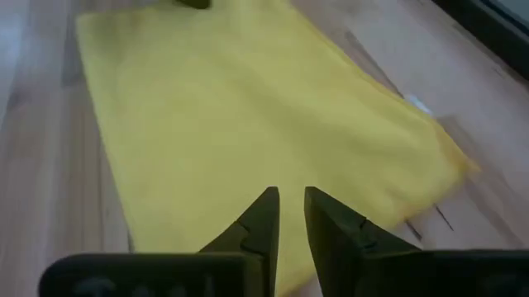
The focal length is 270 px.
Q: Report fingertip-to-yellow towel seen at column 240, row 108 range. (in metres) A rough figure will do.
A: 0.11
